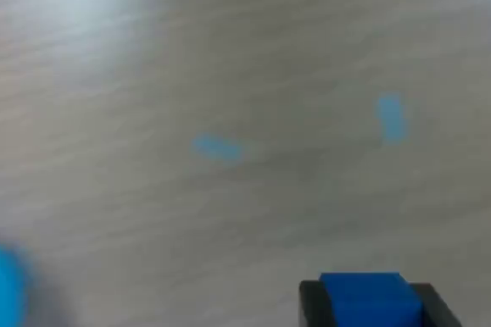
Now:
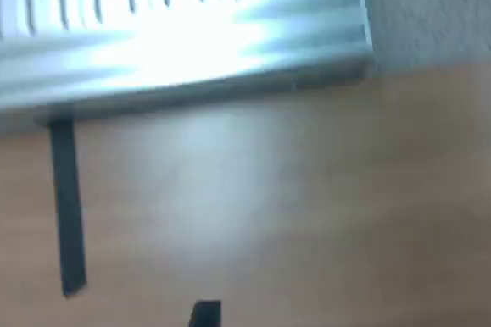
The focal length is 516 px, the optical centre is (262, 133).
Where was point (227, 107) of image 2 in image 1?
out of view
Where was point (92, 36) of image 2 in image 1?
out of view
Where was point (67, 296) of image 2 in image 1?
out of view
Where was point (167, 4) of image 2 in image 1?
out of view
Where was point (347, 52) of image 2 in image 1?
out of view
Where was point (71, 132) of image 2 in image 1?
out of view
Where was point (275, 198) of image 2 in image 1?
out of view
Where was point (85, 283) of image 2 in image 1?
out of view
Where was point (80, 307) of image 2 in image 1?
out of view
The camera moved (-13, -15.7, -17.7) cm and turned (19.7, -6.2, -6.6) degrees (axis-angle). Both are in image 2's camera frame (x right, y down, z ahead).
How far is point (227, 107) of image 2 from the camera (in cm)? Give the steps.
Match in image 1: out of view, so can't triangulate
Depth by eye ≈ 49.0 cm
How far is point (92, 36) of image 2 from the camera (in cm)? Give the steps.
Match in image 1: out of view, so can't triangulate
Depth by eye ≈ 44.6 cm
